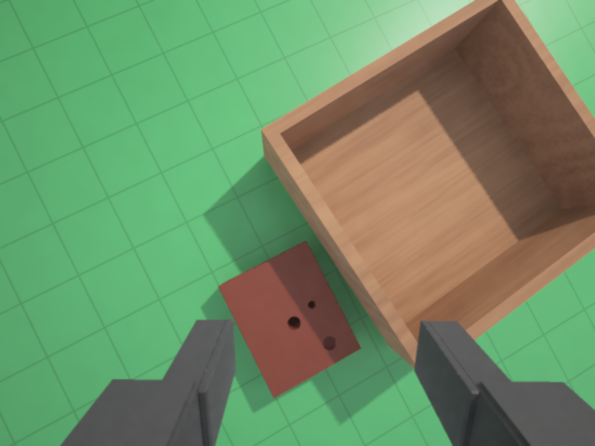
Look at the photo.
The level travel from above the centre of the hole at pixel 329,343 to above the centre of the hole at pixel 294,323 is 0.027 metres.
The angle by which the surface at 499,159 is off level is 0°.
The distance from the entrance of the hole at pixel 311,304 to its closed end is 0.009 metres.
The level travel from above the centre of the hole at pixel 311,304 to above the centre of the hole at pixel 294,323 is 0.016 metres.
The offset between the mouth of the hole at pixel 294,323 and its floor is 0.013 metres.
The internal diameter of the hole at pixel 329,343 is 0.009 metres.
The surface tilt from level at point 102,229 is 0°.
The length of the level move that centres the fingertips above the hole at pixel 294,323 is 0.018 metres.
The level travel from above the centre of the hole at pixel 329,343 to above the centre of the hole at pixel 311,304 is 0.027 metres.
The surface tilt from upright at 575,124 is 0°.
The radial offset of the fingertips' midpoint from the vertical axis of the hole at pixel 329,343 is 0.036 metres.
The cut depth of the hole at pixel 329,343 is 0.004 metres.
